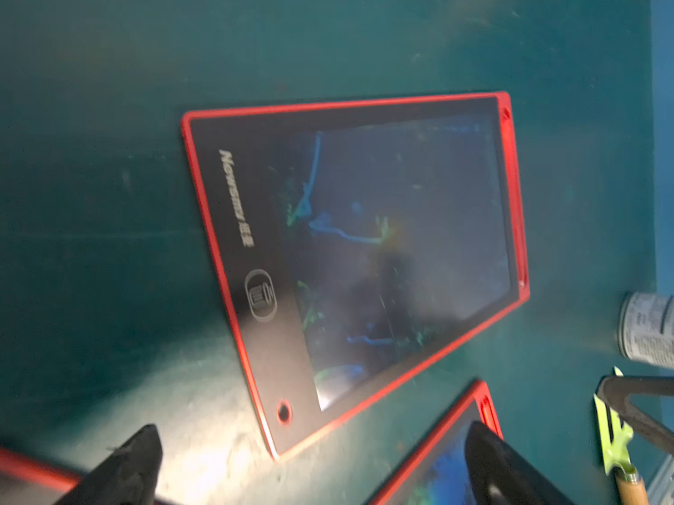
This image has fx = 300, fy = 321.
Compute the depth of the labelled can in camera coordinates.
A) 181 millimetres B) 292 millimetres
B) 292 millimetres
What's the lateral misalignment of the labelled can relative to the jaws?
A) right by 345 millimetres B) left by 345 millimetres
A) right by 345 millimetres
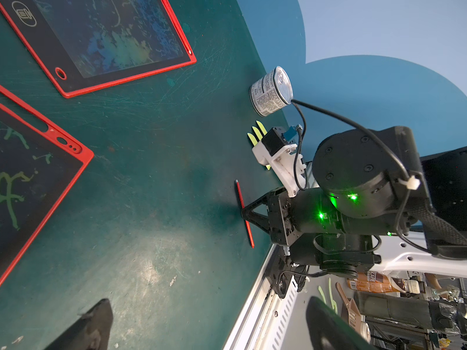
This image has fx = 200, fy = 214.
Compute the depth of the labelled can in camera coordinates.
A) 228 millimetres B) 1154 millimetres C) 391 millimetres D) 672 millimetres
C) 391 millimetres
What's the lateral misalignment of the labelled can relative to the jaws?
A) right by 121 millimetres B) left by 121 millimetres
A) right by 121 millimetres
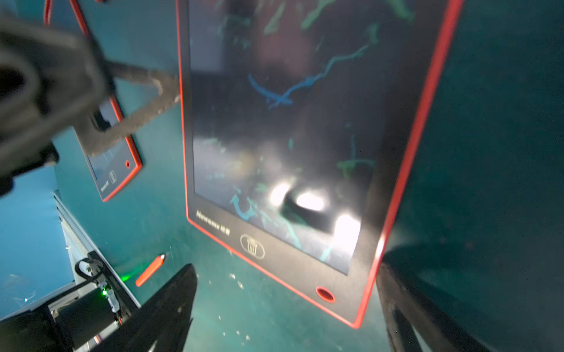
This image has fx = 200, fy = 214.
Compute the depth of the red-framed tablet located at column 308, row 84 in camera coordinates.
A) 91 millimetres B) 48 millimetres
A) 91 millimetres
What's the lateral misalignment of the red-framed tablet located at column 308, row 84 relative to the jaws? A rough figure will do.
Right by 7 millimetres
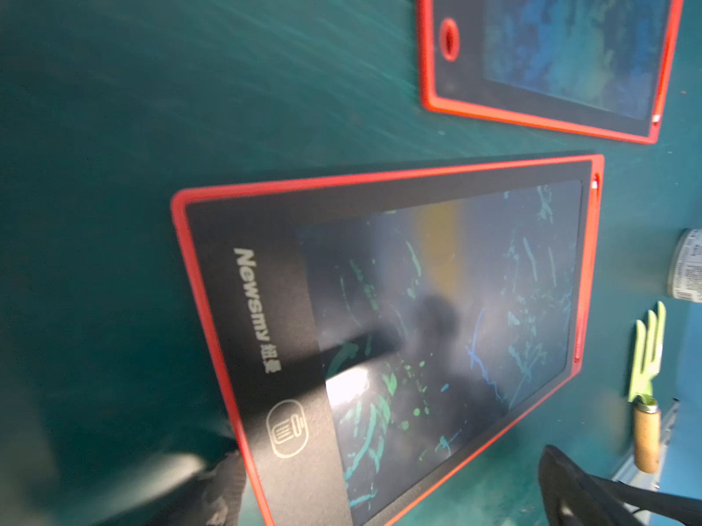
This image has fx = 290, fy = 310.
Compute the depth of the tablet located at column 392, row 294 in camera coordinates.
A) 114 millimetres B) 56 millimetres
A) 114 millimetres
